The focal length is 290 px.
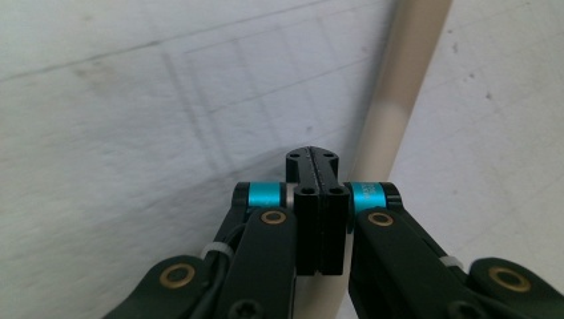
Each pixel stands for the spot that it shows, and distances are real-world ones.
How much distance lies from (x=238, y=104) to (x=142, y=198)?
46 mm

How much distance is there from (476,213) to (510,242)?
0.023 m

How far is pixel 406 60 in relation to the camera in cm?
11.1

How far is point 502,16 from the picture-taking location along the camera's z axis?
0.519 feet

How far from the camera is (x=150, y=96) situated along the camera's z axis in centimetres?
9.8

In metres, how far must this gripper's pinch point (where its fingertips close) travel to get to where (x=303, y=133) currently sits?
0.016

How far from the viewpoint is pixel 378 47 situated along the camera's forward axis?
0.426 feet

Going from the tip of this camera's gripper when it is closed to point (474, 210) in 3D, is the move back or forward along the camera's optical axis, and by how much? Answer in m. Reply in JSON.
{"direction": "forward", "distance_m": 0.019}

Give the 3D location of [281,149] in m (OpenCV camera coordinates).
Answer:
(0.000, -0.003, 0.109)

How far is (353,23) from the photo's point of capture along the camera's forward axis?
5.03 inches

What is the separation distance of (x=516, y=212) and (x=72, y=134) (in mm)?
191

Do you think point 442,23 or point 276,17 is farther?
point 442,23

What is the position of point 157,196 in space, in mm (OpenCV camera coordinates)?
(-40, 13, 94)

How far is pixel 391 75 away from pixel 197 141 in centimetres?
7.9

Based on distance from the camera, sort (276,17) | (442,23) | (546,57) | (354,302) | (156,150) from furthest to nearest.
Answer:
(546,57)
(442,23)
(276,17)
(156,150)
(354,302)

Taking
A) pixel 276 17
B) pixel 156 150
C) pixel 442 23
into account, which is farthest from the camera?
pixel 442 23

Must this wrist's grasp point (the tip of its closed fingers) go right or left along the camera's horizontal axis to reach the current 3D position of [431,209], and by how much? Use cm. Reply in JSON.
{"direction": "right", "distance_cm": 5.5}

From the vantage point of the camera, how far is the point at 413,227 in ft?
0.234

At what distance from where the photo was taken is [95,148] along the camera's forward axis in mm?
91

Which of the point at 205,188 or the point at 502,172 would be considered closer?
the point at 205,188

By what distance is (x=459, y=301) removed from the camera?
0.048 meters

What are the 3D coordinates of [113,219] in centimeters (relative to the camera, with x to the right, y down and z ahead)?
(-5.2, 1.9, 9.0)

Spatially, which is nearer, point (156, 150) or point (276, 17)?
point (156, 150)

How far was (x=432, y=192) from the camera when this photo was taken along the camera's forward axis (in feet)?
0.416

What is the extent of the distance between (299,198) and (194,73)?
0.205ft

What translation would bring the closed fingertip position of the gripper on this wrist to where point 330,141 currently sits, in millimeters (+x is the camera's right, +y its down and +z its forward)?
(9, -13, 3)
